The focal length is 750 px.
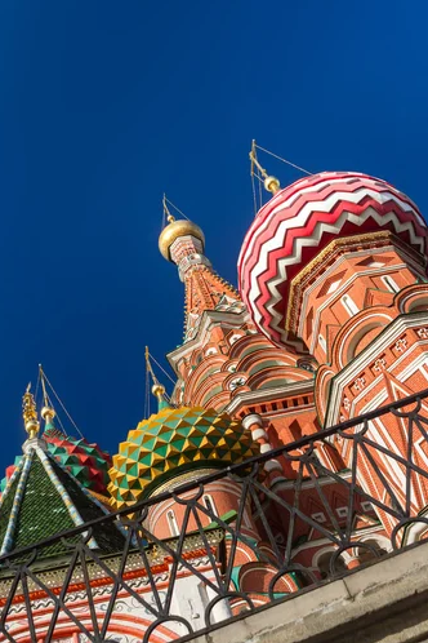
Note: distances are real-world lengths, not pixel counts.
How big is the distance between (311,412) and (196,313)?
8.56m

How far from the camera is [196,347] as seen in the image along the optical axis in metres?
23.2

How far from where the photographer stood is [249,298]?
15568mm

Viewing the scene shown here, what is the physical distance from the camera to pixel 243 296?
16.0 m

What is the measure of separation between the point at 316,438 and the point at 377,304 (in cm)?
906

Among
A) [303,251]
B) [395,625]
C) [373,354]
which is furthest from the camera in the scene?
[303,251]

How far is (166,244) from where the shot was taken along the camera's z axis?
3100 centimetres

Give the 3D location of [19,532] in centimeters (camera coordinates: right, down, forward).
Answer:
(-303, 329, 1171)

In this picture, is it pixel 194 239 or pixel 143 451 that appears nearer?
pixel 143 451

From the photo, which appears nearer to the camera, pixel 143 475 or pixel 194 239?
pixel 143 475

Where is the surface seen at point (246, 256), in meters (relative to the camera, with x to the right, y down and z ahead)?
(0.69, -1.37, 15.65)

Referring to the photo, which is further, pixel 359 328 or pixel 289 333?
pixel 289 333

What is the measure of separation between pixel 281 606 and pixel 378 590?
0.43 meters

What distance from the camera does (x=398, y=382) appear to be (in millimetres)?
11190

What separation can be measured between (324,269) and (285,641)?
38.4 feet

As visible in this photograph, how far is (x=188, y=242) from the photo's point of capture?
30.6 metres

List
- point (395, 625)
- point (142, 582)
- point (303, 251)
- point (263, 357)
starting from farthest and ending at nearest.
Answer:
point (263, 357) → point (303, 251) → point (142, 582) → point (395, 625)

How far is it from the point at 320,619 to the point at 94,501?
10670 mm

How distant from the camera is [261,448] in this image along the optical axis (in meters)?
15.1

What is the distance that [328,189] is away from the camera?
14.9 meters

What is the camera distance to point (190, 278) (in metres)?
28.2

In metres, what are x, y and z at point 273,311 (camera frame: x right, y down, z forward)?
(1.23, -0.20, 15.29)

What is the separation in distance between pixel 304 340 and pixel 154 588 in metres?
11.3
